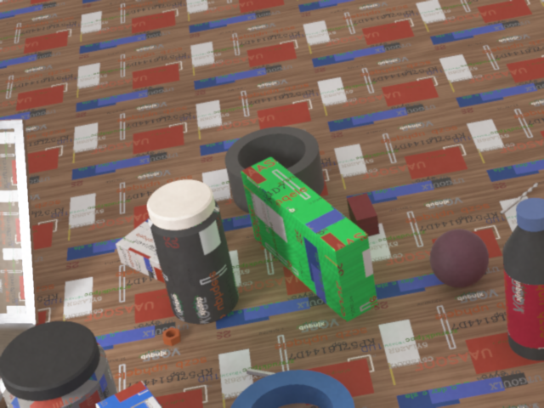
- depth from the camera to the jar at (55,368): 3.2 feet
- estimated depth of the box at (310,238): 3.9 feet
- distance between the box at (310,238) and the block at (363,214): 0.4 feet
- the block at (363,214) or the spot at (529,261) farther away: The block at (363,214)
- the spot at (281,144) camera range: 4.6 feet
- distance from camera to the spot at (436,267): 3.9 feet
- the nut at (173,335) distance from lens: 4.0 feet
